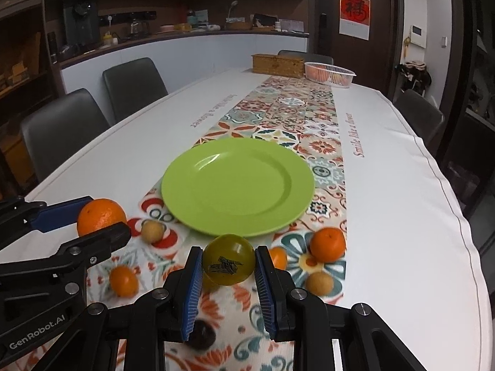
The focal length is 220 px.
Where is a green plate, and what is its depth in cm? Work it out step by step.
Location: (244, 187)
Endpoints: (162, 183), (313, 190)
Size in the image = sqrt((313 - 162)**2 + (190 - 183)**2) = 151 px
Actual size ~ 21.4 cm
Distance from the camera = focal length * actual size / size in the image = 220 * 21.4 / 151 = 31.2 cm
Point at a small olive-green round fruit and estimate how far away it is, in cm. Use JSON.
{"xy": [228, 259], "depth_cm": 10.3}
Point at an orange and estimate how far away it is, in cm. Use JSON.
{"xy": [98, 214], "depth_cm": 12.9}
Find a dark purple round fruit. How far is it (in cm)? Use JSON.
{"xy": [203, 338], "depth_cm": 15.3}
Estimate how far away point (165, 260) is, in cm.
23.6
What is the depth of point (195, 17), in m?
1.830
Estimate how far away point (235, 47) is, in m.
1.741
